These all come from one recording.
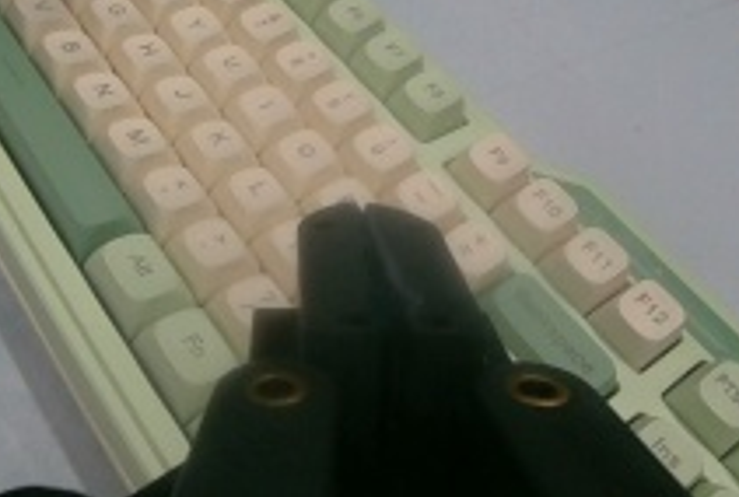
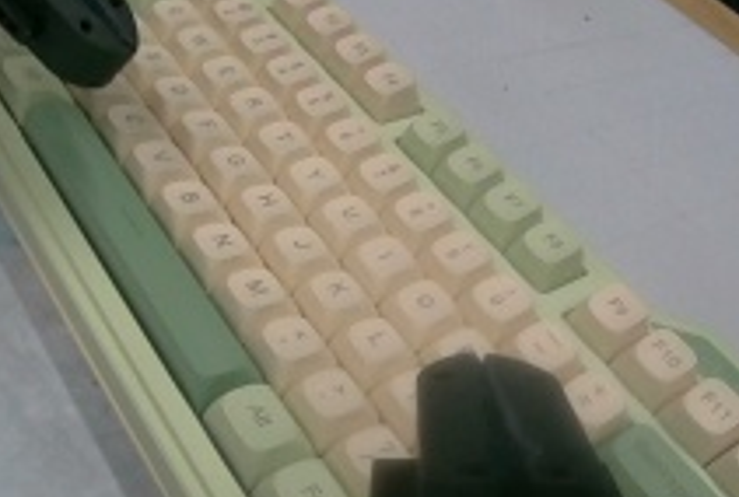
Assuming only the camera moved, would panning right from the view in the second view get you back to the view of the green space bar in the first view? yes
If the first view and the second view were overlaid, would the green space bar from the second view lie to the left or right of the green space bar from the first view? right
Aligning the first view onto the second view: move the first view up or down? down
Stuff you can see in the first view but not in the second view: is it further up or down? down
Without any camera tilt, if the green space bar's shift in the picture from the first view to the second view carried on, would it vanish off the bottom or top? bottom
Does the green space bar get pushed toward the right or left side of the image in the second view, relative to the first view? right
